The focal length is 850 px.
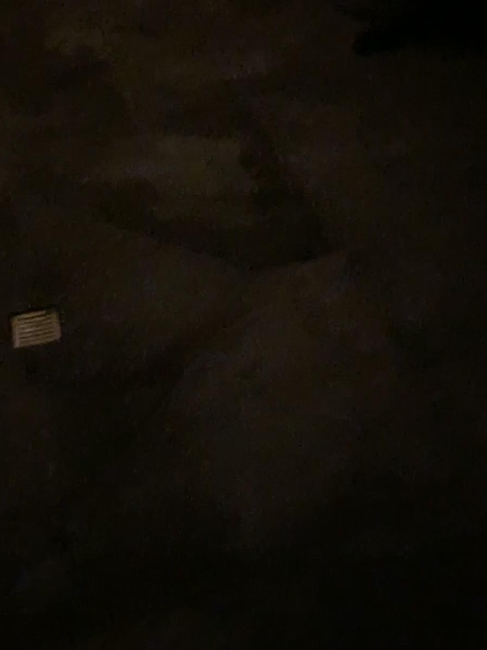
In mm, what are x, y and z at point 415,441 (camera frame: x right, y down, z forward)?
(441, 298, 2241)

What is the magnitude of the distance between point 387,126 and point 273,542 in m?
1.81

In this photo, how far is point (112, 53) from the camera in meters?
3.70

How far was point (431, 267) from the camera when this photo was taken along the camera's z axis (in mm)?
2681

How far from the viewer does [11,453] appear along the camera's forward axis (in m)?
2.24

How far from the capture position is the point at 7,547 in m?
2.05

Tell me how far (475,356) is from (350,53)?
1740 mm

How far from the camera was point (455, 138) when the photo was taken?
3.18 meters

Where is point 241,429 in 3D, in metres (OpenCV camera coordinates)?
(-0.01, 0.27, 2.28)

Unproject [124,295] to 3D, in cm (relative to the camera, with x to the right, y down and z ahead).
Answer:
(-37, -9, 263)

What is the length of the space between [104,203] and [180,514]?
127 cm

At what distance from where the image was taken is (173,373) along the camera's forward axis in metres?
2.41

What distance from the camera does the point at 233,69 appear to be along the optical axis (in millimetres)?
3561

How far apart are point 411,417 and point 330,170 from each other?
1106 millimetres

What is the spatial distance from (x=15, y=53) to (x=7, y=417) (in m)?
2.07

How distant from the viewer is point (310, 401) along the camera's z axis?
2338mm

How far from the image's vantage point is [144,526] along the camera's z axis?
2.08 m
